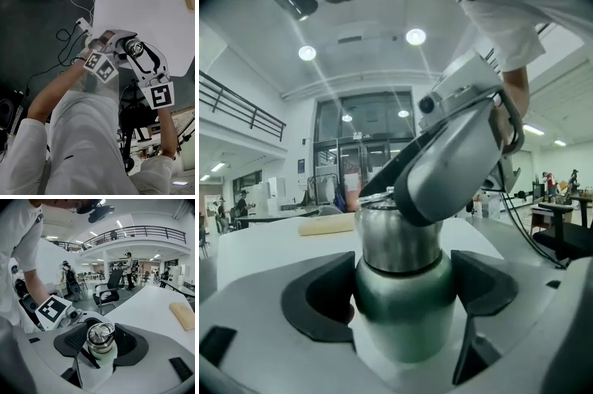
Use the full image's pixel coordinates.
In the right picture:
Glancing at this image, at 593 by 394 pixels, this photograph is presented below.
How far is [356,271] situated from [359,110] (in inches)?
182.03

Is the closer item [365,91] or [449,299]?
[449,299]

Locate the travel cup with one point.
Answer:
[403,324]

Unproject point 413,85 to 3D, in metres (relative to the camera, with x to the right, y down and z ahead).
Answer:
(0.529, -3.621, 3.075)

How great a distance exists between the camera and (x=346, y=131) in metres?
3.482

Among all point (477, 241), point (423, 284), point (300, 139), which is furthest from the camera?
point (300, 139)

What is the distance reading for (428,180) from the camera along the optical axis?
39 millimetres

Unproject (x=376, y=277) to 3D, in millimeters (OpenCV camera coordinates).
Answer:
(-12, 49, 68)

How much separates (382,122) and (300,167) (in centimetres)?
291.7

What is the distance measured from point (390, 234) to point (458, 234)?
13.02 inches

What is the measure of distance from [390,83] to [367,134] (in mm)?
1891

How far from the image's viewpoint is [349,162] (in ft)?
11.548

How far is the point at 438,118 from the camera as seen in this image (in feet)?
0.350

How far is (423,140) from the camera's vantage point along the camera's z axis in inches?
4.56

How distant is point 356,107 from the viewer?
345.0cm

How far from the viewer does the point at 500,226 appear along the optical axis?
2138 millimetres

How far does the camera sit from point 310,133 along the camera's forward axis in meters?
3.150

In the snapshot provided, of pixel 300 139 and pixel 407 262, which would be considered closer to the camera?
pixel 407 262
